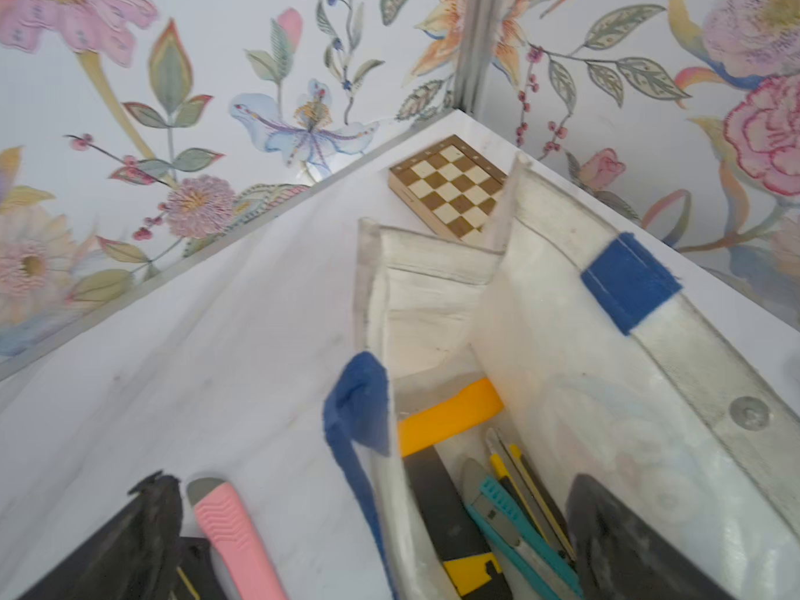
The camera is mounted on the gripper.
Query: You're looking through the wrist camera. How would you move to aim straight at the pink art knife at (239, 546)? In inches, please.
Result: left 4.4, then down 9.4
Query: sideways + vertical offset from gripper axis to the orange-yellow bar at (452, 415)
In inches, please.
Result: right 2.7, then down 6.9
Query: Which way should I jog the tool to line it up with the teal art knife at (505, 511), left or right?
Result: right
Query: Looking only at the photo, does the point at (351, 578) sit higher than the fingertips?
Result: no
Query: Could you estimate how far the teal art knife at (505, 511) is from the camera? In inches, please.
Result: 12.8
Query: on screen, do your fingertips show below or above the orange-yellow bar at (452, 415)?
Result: below
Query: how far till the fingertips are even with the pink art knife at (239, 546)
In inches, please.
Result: 5.1
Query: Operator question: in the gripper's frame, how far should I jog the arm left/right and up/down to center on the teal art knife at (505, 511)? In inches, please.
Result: right 4.2, then down 8.7
